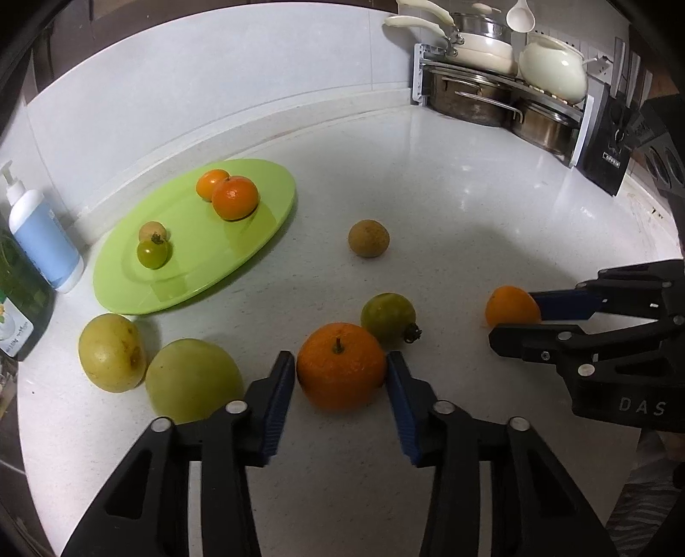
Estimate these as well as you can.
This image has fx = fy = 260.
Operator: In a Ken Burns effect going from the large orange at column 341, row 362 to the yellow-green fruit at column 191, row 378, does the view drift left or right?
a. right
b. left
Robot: b
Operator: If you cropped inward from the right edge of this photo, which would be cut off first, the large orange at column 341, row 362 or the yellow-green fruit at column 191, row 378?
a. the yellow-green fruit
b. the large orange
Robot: b
